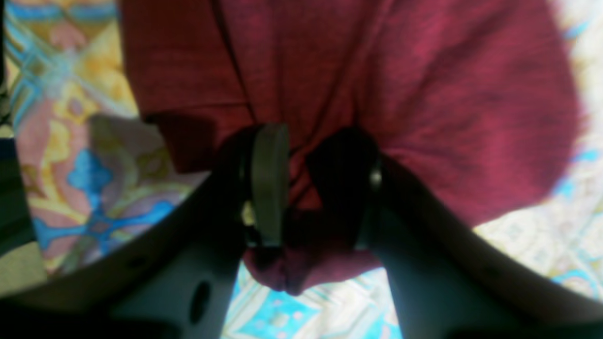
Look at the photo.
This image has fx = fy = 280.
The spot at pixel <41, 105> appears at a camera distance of 0.110 m.
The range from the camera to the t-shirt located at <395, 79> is 0.131 m.
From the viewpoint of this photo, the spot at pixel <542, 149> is 0.161 m away.
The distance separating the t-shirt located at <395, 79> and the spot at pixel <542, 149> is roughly 0.107 m.
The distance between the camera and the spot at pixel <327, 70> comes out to 0.124 m.
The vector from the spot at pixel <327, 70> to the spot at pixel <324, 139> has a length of 0.031 m.
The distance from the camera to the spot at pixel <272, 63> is 0.121 m.
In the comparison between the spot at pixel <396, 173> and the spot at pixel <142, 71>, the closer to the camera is the spot at pixel <396, 173>.
